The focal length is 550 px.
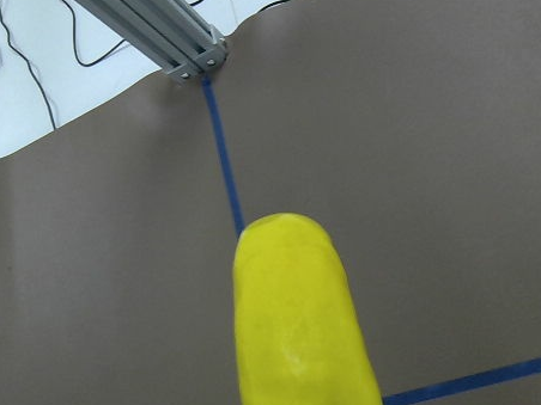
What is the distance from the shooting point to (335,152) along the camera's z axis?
1.655 ft

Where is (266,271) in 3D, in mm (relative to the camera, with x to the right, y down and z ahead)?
(-1, 21, 168)

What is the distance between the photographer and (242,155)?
0.551 metres

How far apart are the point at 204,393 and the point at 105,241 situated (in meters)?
0.205

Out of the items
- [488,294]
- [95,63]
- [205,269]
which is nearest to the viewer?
[488,294]

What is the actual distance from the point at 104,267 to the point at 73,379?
12.0 centimetres

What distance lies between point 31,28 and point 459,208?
815mm

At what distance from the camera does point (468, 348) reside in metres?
0.409

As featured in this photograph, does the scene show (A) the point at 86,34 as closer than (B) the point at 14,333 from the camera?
No

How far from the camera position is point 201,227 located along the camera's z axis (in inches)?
21.67

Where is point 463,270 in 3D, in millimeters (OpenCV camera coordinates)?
(151, 53, 426)

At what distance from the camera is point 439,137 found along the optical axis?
463 mm

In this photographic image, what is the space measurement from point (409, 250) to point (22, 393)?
0.446 m

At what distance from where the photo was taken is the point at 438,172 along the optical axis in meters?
0.456

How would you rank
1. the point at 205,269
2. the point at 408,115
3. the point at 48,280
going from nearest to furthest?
1. the point at 408,115
2. the point at 205,269
3. the point at 48,280

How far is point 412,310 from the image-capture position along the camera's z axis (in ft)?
1.428

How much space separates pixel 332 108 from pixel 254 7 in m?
0.288

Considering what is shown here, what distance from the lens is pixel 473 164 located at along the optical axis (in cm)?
44.5

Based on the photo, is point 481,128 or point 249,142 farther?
point 249,142

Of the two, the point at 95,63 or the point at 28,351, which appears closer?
the point at 28,351

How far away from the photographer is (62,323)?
0.600m

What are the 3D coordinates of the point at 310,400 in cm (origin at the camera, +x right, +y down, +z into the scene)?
(1.0, 5.0, 13.8)

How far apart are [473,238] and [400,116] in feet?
0.414
